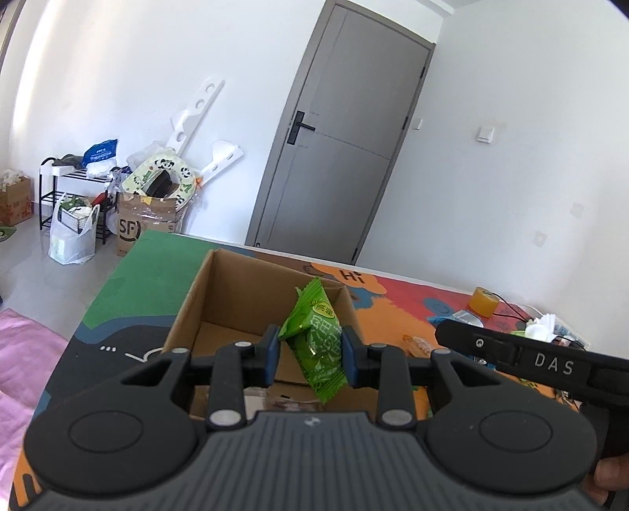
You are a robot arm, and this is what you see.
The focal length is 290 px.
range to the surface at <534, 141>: 87.9 cm
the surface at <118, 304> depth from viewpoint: 30.3 cm
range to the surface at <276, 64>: 151.5 cm
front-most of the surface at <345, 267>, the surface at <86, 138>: the surface at <345, 267>
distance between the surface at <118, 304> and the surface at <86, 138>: 190.6 cm
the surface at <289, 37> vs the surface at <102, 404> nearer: the surface at <102, 404>
